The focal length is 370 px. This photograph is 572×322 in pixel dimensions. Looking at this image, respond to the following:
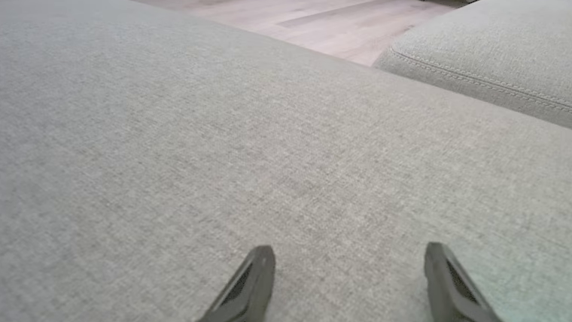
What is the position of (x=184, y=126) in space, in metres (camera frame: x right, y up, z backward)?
(-0.044, 0.014, -0.177)

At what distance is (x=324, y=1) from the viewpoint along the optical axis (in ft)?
7.404

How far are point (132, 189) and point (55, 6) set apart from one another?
0.306 meters

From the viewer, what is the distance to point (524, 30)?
460 millimetres

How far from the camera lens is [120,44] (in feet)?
0.898

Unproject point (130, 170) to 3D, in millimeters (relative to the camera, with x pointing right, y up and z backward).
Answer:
(-56, -4, -147)

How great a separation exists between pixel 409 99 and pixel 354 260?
0.435 feet

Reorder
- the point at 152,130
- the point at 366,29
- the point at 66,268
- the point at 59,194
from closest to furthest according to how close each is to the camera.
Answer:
the point at 66,268
the point at 59,194
the point at 152,130
the point at 366,29

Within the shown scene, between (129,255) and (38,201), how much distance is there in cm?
4.5

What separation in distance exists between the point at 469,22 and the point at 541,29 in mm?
90

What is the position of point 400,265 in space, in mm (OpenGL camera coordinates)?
(34, -31, -106)

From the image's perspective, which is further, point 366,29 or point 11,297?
point 366,29

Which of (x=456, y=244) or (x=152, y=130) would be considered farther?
(x=152, y=130)

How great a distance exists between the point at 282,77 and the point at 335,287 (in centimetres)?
15.4

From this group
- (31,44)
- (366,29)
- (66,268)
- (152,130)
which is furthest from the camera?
(366,29)

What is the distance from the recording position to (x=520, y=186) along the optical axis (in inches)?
5.57

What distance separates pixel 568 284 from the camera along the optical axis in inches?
3.89

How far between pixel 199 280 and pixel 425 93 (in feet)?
0.580

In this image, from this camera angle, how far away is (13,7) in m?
0.371

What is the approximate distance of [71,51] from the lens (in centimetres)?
26.0

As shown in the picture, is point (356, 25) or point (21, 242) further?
point (356, 25)

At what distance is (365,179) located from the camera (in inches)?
5.61

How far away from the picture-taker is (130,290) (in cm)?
10.1
